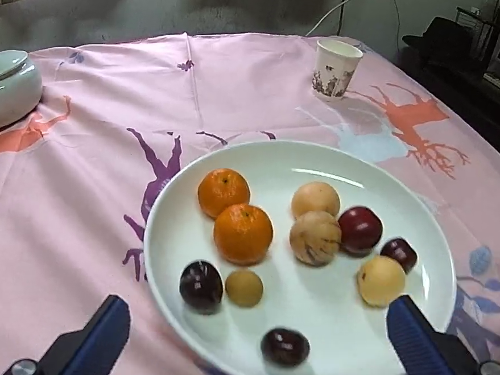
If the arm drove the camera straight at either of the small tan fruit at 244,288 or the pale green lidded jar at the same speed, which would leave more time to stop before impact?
the pale green lidded jar

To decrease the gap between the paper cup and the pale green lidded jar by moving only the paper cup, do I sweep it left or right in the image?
left

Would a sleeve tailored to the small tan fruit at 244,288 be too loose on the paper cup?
no

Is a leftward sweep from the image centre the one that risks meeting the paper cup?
no

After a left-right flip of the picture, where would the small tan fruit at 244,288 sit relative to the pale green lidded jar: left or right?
left

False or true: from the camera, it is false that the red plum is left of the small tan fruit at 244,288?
true

